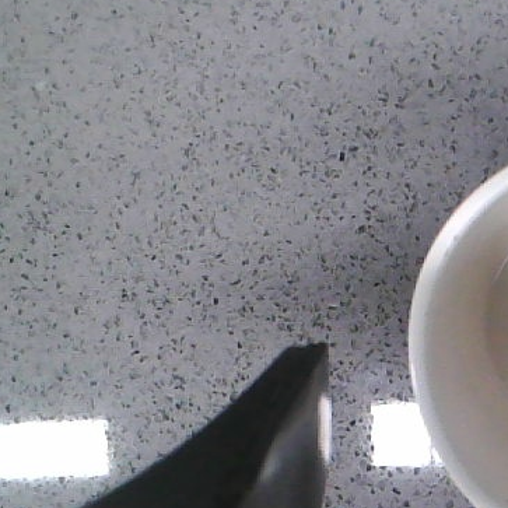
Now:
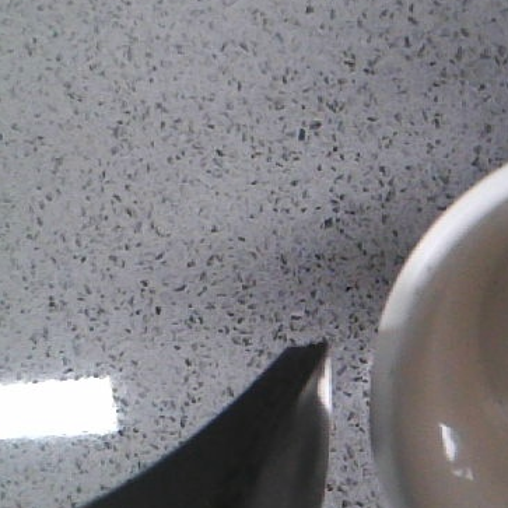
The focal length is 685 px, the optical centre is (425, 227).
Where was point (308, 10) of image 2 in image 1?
[351, 56]
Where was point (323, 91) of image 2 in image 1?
[361, 121]
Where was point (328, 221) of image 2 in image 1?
[361, 228]
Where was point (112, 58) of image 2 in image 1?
[186, 91]
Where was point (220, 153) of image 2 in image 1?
[273, 170]
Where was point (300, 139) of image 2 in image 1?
[340, 160]
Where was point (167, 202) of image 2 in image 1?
[227, 210]
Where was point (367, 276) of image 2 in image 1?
[393, 273]
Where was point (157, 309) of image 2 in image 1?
[215, 301]
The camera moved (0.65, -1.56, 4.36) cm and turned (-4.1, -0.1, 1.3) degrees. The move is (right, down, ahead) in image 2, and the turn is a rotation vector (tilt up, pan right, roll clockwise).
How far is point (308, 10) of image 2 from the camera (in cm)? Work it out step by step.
Same point in image 1: (351, 56)
Lens distortion: small
Corrected for the turn = (351, 56) rotated by (4.1, 0.1, -1.3) degrees = (346, 5)
Shift in x = 346 - 308 = 38 px
Pixels from centre = 346 - 425 = -79 px
Depth = (focal length · move right - pixels from centre · move ahead) / shift = (685 · 0.65 - (-79) · 4.36) / 38 = (445.25 - (-344.44)) / 38 = 789.69 / 38 = 20.8 cm
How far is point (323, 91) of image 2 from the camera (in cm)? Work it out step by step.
Same point in image 1: (361, 121)
Lens distortion: small
Corrected for the turn = (361, 121) rotated by (4.1, 0.1, -1.3) degrees = (358, 72)
Shift in x = 358 - 323 = 35 px
Pixels from centre = 358 - 425 = -67 px
Depth = (focal length · move right - pixels from centre · move ahead) / shift = (685 · 0.65 - (-67) · 4.36) / 35 = (445.25 - (-292.12)) / 35 = 737.37 / 35 = 21.1 cm
